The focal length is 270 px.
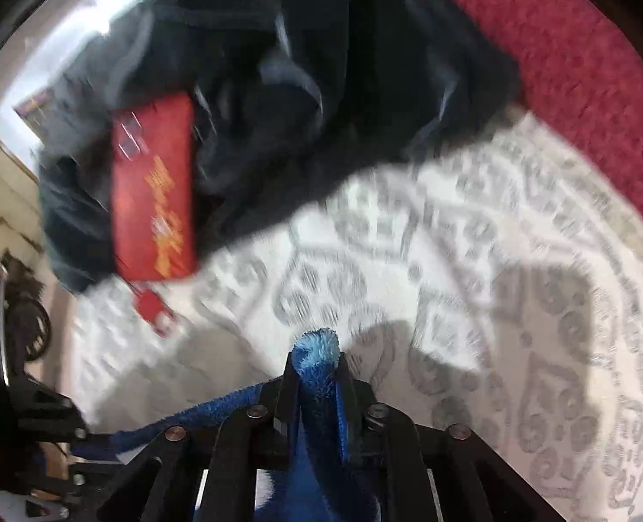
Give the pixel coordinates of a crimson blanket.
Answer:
(576,74)

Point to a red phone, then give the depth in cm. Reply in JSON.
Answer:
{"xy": [153, 200], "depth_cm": 19.3}

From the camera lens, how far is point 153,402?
14.2cm

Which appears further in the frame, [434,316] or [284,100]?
[284,100]

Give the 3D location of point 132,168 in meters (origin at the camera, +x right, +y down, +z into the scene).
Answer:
(-0.165, -0.088, 0.183)

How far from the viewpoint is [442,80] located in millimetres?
154

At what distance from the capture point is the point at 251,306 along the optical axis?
0.17 metres

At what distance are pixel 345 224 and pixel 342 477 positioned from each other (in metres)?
0.15

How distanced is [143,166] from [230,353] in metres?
0.18

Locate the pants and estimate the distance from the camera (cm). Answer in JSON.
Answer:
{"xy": [316, 427], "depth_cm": 8.6}

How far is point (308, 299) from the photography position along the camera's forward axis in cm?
16.0

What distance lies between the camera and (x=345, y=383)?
0.09 m

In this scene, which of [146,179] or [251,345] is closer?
[251,345]

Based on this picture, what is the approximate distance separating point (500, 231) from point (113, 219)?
32.0cm

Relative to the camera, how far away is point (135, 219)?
194mm

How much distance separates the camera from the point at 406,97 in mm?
164

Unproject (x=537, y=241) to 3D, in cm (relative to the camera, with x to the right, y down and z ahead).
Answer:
(15.0, -1.9, 14.1)

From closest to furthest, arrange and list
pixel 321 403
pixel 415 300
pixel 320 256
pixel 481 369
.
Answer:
pixel 321 403 → pixel 481 369 → pixel 415 300 → pixel 320 256

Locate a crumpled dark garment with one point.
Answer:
(316, 95)

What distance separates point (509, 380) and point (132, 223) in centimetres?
30.1

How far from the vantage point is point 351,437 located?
6.4 cm
